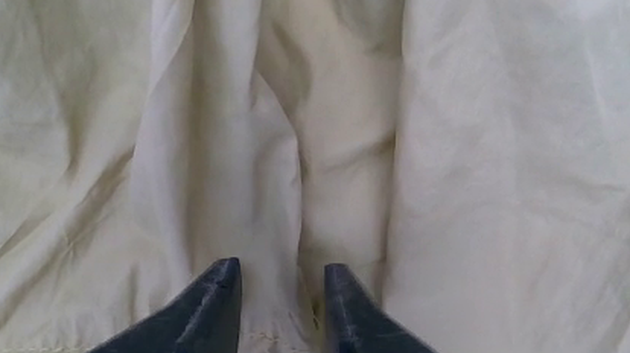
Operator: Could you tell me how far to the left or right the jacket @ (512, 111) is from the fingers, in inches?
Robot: 2.1in right
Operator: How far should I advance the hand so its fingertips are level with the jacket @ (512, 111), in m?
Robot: approximately 0.020m
